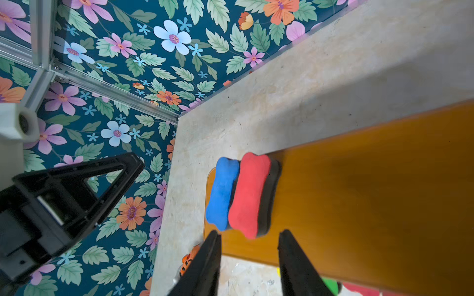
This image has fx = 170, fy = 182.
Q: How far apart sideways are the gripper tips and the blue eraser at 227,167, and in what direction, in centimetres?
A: Close to 1.9 centimetres left.
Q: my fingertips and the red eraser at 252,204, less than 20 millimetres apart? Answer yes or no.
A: no
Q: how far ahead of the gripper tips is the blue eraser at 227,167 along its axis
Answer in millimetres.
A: I'd say 91 millimetres.
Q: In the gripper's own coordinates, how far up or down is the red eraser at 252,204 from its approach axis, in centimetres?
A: Move the gripper 2.4 centimetres down.
